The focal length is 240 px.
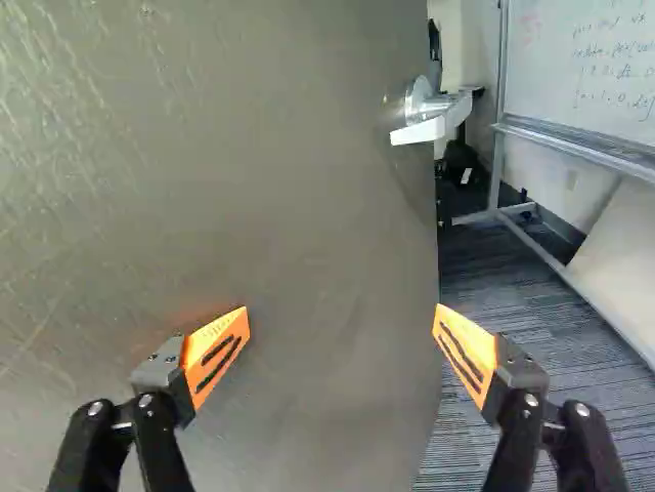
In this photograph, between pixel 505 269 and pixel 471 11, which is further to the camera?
pixel 471 11

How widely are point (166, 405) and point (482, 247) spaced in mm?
1766

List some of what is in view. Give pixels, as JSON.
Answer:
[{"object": "silver lever handle", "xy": [424, 131]}]

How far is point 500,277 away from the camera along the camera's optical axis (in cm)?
132.4

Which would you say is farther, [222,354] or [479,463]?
[479,463]

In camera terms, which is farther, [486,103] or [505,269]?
[486,103]

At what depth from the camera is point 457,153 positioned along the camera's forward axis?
239.5 cm

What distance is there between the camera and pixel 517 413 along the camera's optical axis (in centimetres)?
9.8

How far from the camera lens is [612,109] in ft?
2.441

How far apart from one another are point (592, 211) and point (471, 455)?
130.0 centimetres

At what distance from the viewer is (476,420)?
2.791ft

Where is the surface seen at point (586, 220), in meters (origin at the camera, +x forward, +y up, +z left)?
(1.267, 0.181, -1.324)

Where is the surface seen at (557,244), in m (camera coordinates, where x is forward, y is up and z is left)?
(1.432, 0.064, -1.308)

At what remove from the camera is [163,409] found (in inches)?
3.89

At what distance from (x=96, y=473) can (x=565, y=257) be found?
6.069ft

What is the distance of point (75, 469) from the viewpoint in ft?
0.247

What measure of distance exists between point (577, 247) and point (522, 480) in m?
1.830

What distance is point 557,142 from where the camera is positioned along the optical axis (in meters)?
0.956
